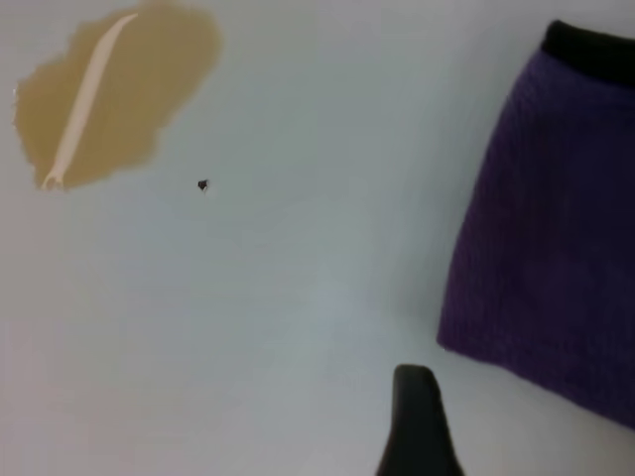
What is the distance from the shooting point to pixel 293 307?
22.9 cm

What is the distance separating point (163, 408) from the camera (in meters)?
0.24

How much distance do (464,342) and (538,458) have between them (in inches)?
2.03

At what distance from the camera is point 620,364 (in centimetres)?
19.9

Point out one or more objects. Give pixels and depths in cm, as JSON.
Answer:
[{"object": "rag", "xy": [546, 228], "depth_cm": 20.0}]

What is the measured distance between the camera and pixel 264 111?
0.23m

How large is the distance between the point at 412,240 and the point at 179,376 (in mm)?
105

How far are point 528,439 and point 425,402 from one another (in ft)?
0.42

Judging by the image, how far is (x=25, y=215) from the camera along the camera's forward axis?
24.6cm

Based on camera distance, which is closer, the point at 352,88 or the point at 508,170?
the point at 508,170

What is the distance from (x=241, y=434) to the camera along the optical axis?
0.23 m

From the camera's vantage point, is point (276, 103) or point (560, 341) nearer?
point (560, 341)

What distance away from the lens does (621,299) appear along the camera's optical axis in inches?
7.76

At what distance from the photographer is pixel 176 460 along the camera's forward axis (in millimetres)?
239

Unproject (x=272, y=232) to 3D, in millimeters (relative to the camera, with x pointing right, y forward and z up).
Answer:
(-15, 229, 4)

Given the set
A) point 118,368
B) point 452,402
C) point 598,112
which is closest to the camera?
point 598,112

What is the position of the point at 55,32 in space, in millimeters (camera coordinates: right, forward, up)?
(-102, 241, 84)

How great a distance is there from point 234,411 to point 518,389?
0.11 meters
